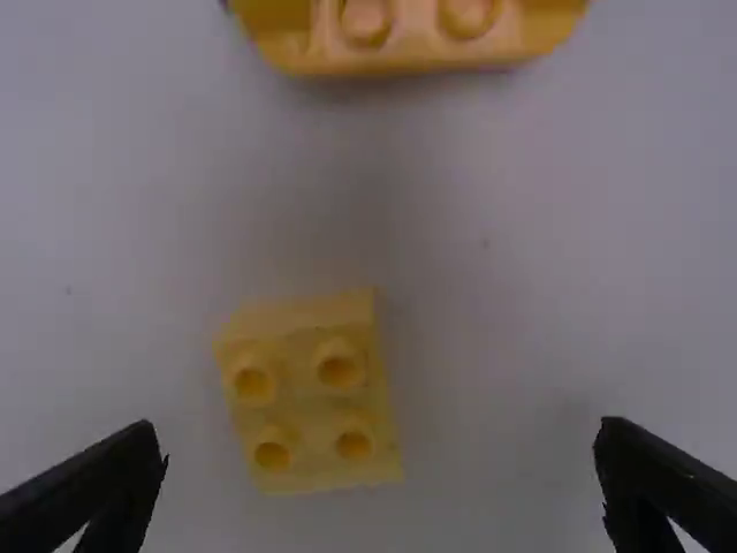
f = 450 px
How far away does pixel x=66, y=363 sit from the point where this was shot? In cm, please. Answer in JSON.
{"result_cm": 10.8}
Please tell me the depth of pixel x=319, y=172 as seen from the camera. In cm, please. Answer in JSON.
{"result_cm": 9.4}
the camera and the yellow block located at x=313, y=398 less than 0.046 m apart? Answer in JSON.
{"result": false}
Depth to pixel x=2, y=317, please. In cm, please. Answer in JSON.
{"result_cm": 10.4}
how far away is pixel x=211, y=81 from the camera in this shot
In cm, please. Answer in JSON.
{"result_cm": 8.9}
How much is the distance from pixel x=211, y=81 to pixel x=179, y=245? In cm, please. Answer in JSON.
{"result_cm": 3.5}
